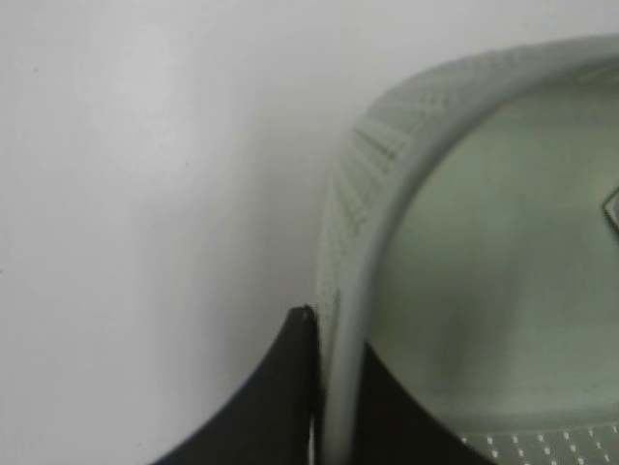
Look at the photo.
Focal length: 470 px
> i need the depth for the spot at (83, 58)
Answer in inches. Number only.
8.1
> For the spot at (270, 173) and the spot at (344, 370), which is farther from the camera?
spot at (270, 173)
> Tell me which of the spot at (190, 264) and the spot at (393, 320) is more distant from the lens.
spot at (190, 264)
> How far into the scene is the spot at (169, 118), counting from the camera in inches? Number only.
8.4
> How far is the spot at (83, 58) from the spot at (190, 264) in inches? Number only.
4.0
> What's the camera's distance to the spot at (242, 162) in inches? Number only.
8.8
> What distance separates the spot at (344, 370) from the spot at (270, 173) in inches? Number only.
5.8
